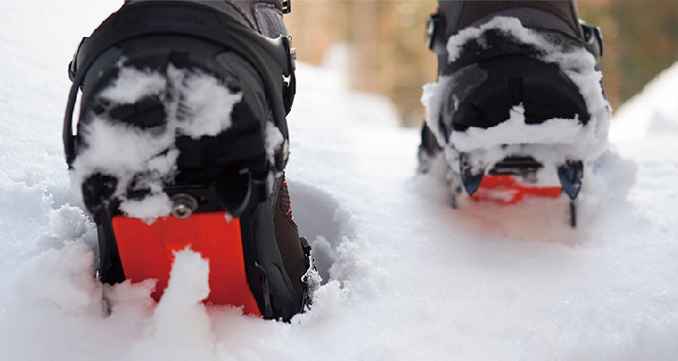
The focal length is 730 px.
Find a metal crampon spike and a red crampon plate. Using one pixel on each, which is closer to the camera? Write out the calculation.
Metal crampon spike: pixel (470, 175), depth ≈ 47.4 cm
Red crampon plate: pixel (197, 237), depth ≈ 35.2 cm
Compare the depths: 35.2 < 47.4
Closer: red crampon plate
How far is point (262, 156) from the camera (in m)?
0.337
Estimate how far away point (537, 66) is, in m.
0.443
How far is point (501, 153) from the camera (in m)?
0.461
